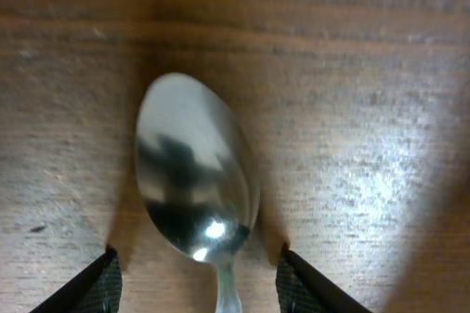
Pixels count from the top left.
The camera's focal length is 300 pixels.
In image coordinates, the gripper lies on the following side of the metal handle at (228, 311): left.
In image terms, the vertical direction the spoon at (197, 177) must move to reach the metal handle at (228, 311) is down.
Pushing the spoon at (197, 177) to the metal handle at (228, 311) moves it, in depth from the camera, farther
